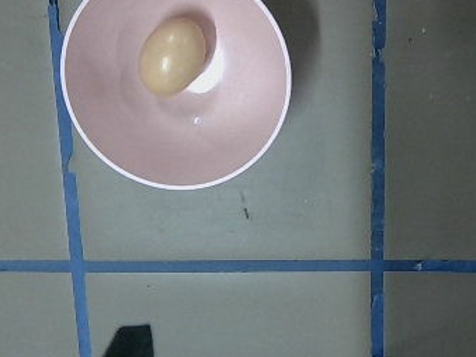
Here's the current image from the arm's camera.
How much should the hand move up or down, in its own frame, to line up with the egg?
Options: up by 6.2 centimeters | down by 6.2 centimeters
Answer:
up by 6.2 centimeters
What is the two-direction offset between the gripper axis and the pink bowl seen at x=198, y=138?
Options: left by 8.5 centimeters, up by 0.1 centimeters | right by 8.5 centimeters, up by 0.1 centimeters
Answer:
left by 8.5 centimeters, up by 0.1 centimeters
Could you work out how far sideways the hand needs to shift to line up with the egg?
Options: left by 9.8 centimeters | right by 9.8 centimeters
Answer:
left by 9.8 centimeters
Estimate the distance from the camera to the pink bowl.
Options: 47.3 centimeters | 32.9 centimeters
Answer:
47.3 centimeters
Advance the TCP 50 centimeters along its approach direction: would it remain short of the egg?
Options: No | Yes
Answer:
No
